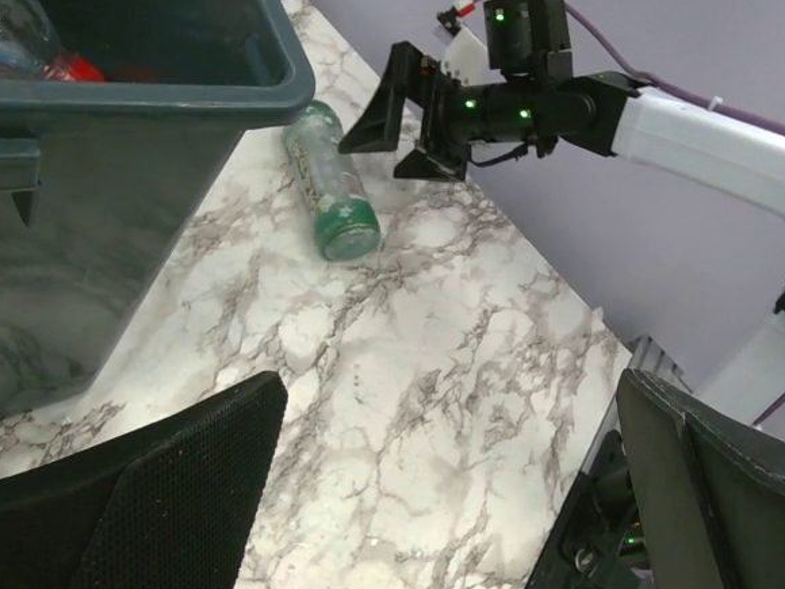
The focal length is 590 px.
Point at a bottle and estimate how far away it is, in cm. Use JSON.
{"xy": [347, 228], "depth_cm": 58.0}
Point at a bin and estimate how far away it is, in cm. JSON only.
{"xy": [60, 172], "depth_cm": 19.2}
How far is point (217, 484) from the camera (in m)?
0.110
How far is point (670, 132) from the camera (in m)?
0.469
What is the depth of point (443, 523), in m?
0.562
